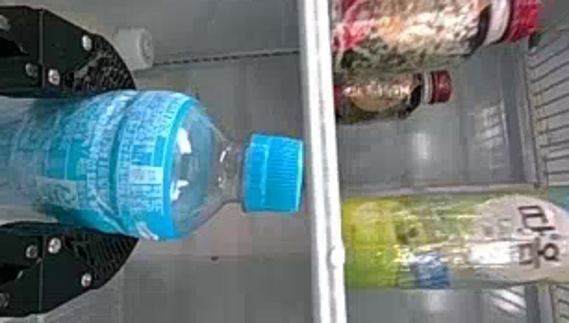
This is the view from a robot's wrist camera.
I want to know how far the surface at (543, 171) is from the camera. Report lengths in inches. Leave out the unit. 20.1
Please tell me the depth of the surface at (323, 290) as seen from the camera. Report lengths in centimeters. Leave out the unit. 19.7
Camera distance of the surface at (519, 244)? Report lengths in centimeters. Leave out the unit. 22.0
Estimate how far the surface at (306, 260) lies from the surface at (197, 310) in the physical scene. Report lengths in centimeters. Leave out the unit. 16.7
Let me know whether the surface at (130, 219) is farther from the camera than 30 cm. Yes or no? no
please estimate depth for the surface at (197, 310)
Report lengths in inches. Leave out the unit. 21.8
